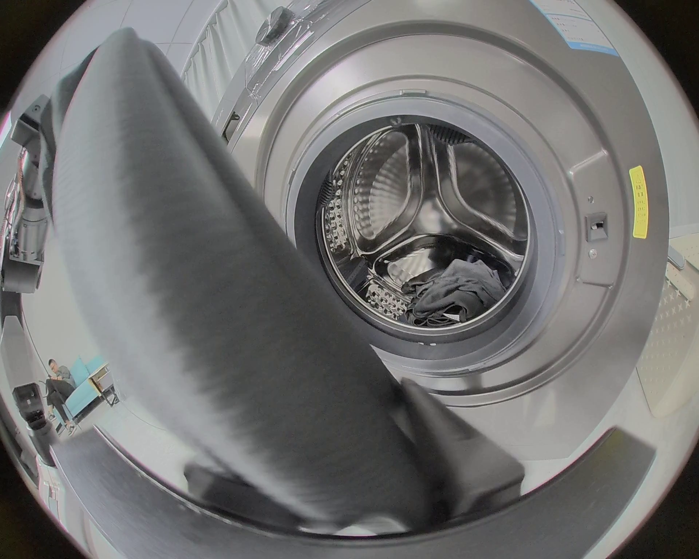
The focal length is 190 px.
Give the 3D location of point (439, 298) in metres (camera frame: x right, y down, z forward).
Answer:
(0.144, 0.031, 0.285)

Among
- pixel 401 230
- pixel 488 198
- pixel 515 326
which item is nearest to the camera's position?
pixel 515 326

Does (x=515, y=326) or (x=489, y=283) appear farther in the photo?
(x=489, y=283)

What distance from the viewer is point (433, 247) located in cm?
44.0

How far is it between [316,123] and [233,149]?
180mm

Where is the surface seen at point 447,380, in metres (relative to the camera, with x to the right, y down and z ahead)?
(0.132, 0.137, 0.219)

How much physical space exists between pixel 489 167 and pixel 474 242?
16.8 centimetres

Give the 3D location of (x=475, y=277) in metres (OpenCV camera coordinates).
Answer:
(0.218, -0.003, 0.291)

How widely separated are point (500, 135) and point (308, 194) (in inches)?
8.29

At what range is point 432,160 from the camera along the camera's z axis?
34.4cm

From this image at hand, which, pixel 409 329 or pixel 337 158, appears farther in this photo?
pixel 409 329

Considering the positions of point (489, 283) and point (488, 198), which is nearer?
point (489, 283)

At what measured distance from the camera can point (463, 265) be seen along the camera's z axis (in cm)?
31.1

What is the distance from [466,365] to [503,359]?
45 millimetres

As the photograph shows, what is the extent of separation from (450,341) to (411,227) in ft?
0.954

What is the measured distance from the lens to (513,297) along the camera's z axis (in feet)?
0.594

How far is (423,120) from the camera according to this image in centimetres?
11.7

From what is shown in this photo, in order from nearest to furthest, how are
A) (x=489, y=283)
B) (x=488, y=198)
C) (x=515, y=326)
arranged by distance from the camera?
1. (x=515, y=326)
2. (x=489, y=283)
3. (x=488, y=198)

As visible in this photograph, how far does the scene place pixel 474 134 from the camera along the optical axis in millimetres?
100

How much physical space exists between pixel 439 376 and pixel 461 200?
0.349 m

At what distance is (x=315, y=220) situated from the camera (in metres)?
0.274

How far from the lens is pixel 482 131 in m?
0.096

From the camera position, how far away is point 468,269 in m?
0.301
